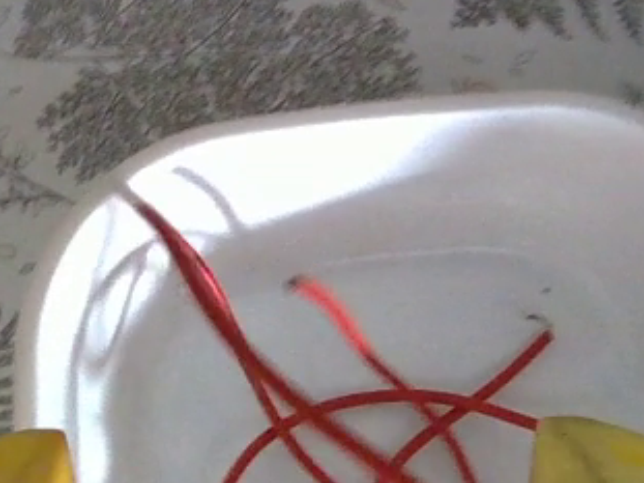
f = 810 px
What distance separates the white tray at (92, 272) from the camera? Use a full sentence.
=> Looking through the camera, the white tray at (92, 272) is about 0.171m away.
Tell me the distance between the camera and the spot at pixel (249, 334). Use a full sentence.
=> Seen from the camera, the spot at pixel (249, 334) lies at a depth of 0.223m.
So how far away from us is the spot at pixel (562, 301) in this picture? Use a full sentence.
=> The estimated depth of the spot at pixel (562, 301) from the camera is 0.233m.
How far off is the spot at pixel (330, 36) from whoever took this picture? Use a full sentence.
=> The camera sees the spot at pixel (330, 36) at a depth of 0.264m.
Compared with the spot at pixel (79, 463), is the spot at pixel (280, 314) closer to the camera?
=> Nope.
